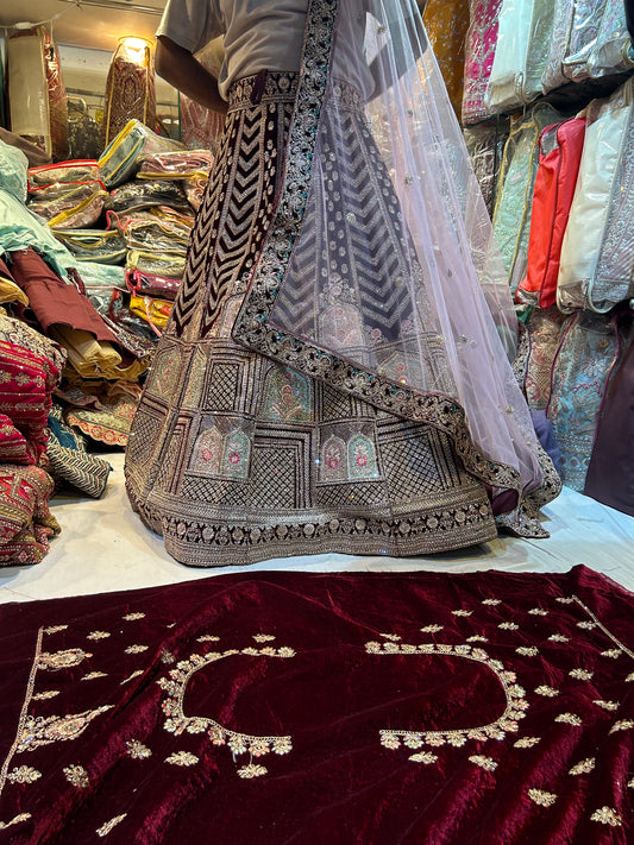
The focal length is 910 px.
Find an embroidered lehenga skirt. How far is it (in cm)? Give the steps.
Position in the image: (269, 416)
Endpoints: (233, 88), (326, 552)
Apparent span = sqrt((326 - 233)^2 + (552 - 88)^2) = 473 px
True span ≈ 104.0 cm
Depth = focal length * true span / apparent span = 910 * 104.0 / 473 = 200.1 cm
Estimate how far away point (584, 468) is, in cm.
261.7
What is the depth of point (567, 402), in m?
2.673
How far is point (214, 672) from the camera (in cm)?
148.1
